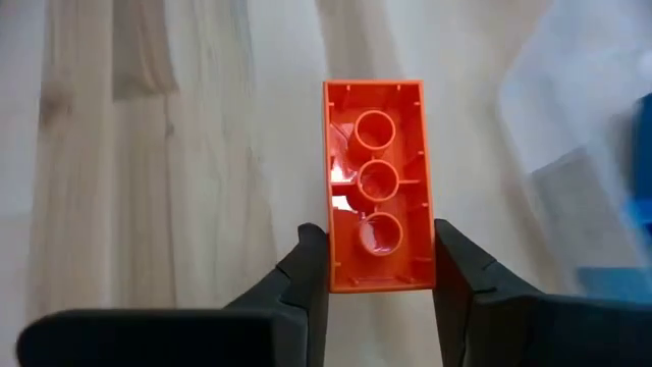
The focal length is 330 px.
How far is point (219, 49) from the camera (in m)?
0.206
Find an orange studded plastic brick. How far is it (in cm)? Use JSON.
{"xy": [374, 121], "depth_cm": 10.2}
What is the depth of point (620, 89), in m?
0.193
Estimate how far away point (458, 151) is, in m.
0.186
